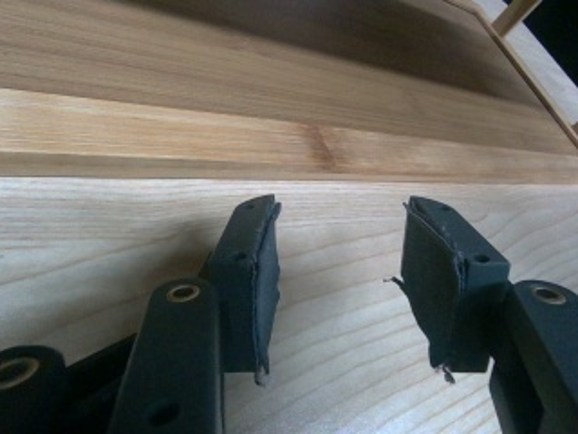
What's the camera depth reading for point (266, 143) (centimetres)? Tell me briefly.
13.3 cm.
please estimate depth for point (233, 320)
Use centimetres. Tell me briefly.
It's roughly 7.5 cm from the lens.
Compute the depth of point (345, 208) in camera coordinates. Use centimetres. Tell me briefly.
I'd say 14.9 cm.
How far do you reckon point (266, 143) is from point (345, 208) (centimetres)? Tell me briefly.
Looks like 4.0 cm.
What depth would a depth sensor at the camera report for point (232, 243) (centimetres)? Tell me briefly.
Roughly 8.0 cm from the viewpoint.
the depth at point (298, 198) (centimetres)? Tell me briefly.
Estimated at 14.0 cm.
